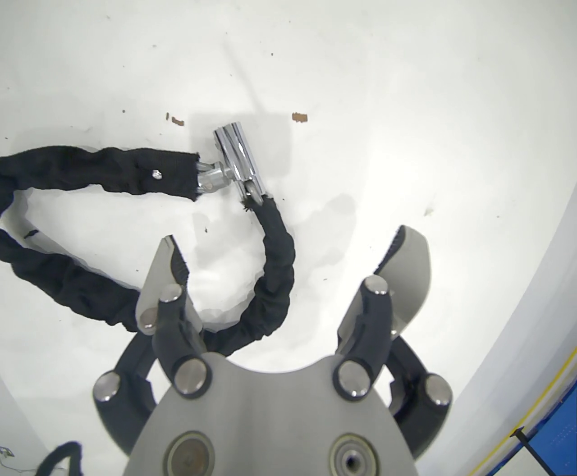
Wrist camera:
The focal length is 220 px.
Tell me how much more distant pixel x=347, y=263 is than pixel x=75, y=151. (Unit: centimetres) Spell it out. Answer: six centimetres
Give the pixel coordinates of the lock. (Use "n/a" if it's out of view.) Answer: x=239, y=160
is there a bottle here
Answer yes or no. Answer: no
